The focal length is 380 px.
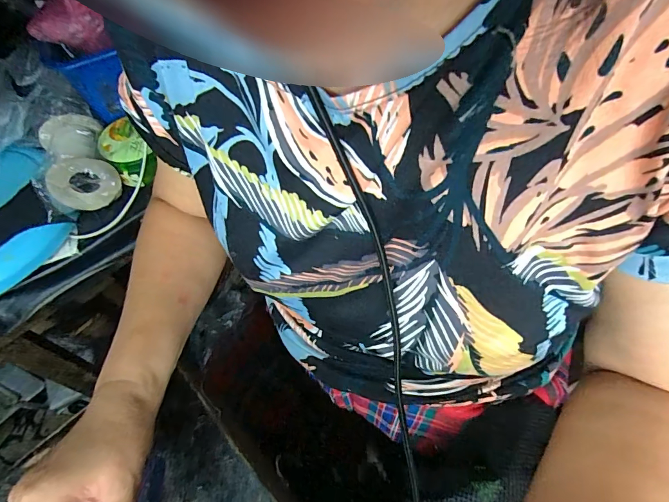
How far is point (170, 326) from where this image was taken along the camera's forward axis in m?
0.314

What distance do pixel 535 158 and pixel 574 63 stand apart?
0.118 feet

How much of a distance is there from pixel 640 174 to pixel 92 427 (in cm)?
32.7

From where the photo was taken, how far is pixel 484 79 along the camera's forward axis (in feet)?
0.482

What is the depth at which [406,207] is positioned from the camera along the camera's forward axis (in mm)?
199

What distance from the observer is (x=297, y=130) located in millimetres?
199

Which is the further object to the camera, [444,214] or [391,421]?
[391,421]

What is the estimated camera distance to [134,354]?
29.1 cm

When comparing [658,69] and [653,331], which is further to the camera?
[653,331]

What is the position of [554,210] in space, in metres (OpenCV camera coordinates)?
(0.102, -0.019, 0.176)

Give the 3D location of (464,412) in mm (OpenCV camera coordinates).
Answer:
(124, 154, 363)

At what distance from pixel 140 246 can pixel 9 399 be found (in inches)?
28.04

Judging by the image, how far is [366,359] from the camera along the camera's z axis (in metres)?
0.337

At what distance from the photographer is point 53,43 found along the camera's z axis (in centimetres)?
53.5

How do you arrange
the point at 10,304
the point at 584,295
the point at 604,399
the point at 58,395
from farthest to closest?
the point at 58,395
the point at 10,304
the point at 604,399
the point at 584,295

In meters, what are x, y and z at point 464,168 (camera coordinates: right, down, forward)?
(0.060, -0.038, 0.175)

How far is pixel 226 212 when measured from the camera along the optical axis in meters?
0.257

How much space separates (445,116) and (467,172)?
2.9 cm

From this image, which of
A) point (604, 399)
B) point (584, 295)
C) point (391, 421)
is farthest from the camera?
point (391, 421)

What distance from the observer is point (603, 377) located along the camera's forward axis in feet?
0.814

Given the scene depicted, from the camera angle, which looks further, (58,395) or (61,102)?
(58,395)

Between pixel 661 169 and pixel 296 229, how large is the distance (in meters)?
0.172

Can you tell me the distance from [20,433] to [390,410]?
1174mm
